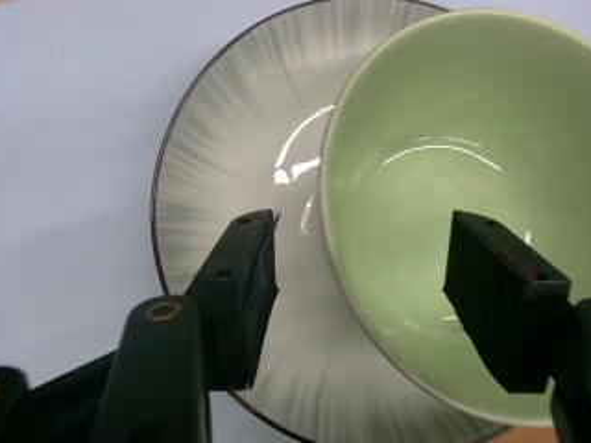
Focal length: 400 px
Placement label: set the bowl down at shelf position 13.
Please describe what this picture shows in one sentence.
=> The picture shows a glossy pale green bowl overlapping a dark-rimmed plate with grey streaks on a pale surface, with the dark jaws of a gripper in the foreground.
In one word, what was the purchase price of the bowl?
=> Unknown
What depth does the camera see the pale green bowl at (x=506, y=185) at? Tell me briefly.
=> Somewhere near 178 millimetres.
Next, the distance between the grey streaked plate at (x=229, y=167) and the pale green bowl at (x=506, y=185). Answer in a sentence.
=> That's roughly 125 millimetres.
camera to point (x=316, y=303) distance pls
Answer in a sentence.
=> I'd estimate 166 millimetres.
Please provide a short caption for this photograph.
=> A robotic gripper is positioned over a green bowl and a grey streaked plate.
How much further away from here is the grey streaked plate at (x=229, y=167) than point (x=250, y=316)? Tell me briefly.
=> 90 millimetres, approximately.
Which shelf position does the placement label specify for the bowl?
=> Shelf position 13.
